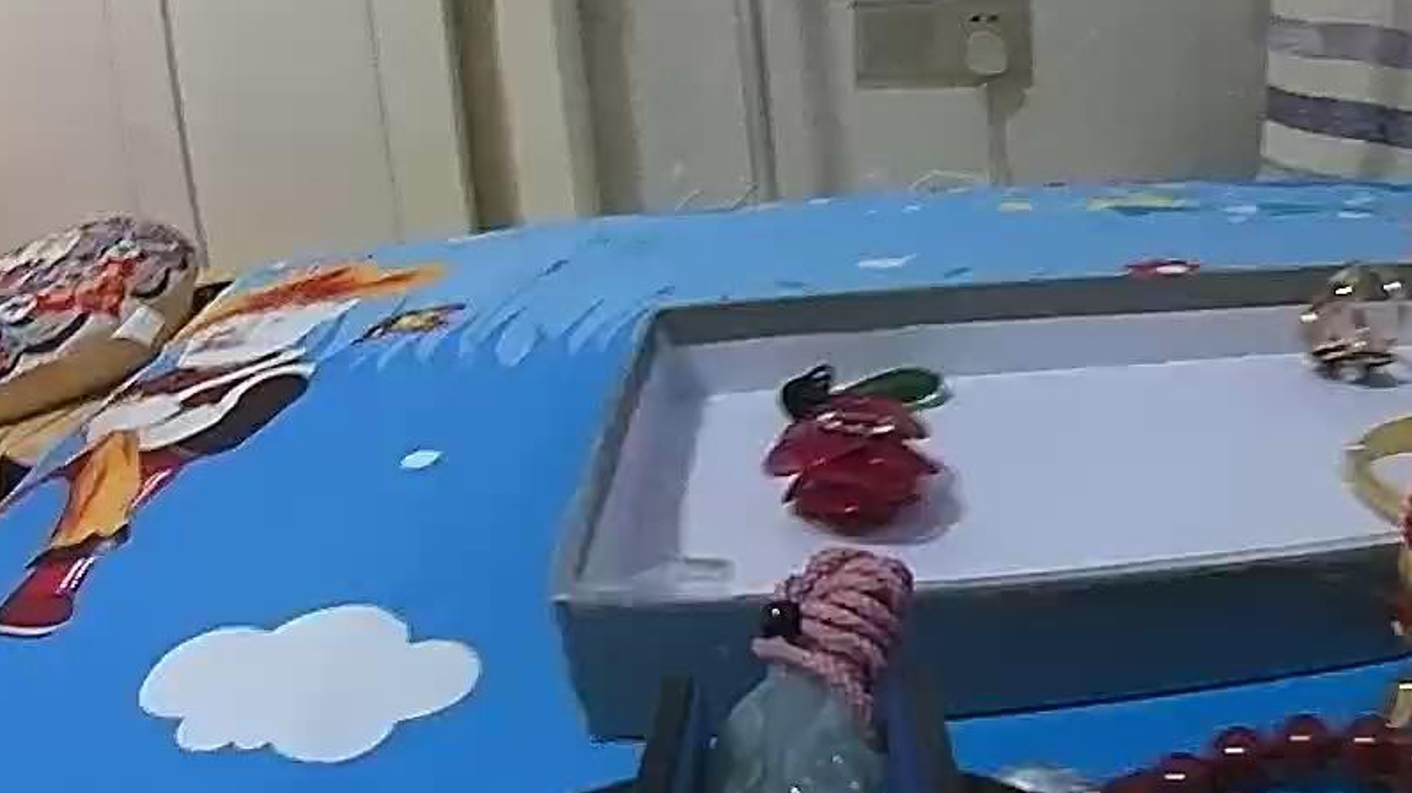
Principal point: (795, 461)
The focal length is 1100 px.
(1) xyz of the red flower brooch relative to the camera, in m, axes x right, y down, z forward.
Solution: (0.013, 0.005, 0.262)
